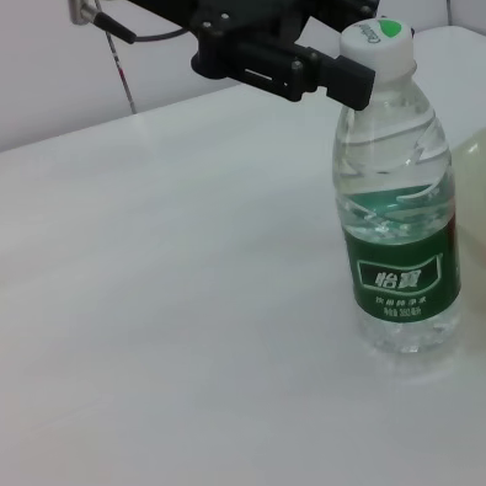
* **the bottle @ [402, 240] max extent:** 7.1 inches
* **width of the bottle @ [402, 240]:** 2.4 inches
